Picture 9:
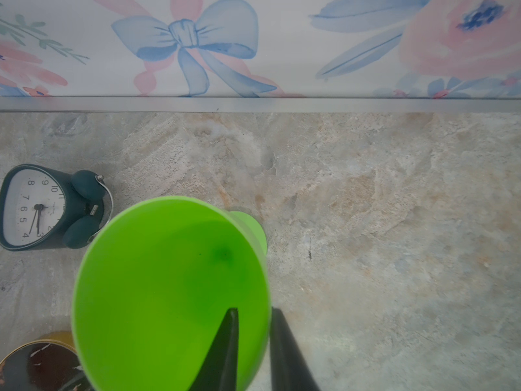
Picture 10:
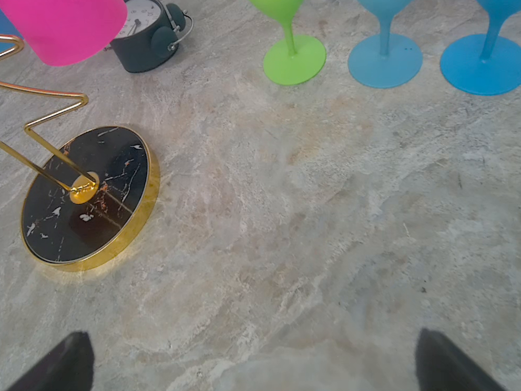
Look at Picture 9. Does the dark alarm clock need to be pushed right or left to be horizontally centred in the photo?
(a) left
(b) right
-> (b) right
